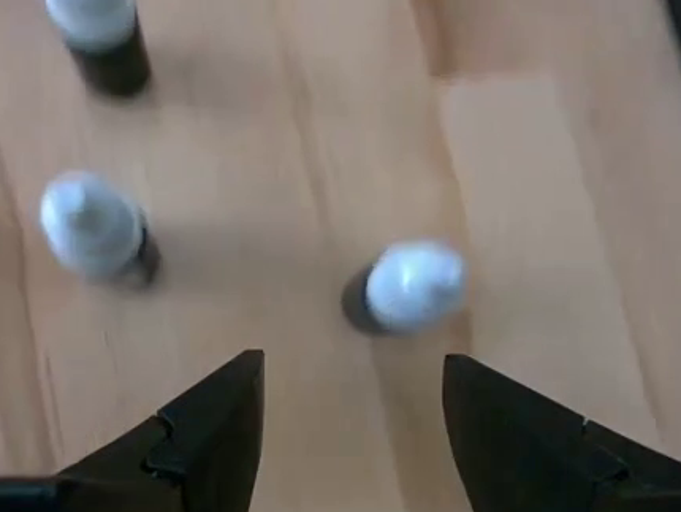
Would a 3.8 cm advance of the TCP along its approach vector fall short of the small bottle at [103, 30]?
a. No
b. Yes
a
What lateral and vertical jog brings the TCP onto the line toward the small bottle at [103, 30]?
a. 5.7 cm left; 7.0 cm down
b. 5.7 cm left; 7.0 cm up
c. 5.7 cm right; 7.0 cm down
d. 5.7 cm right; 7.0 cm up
b
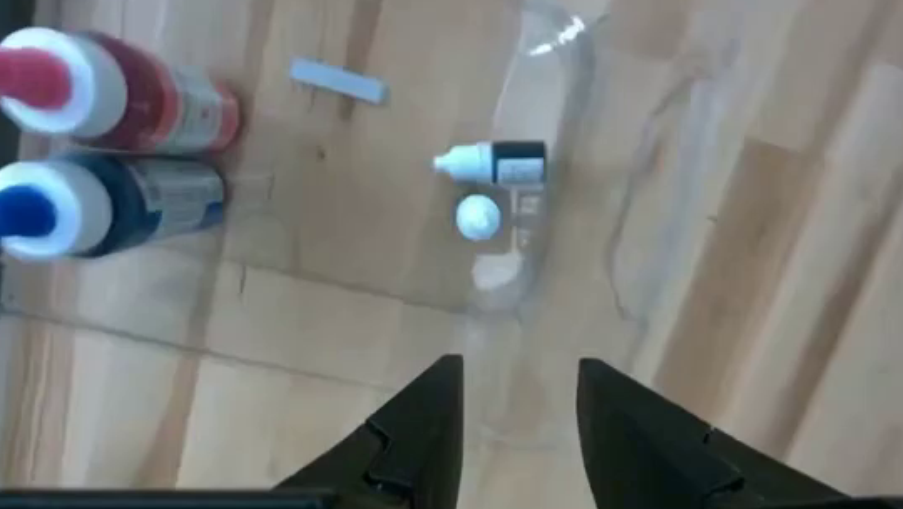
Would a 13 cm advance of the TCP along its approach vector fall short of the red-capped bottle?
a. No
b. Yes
a
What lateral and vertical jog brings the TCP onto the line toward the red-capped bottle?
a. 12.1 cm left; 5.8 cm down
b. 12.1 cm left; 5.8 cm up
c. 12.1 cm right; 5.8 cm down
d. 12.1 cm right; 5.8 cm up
b
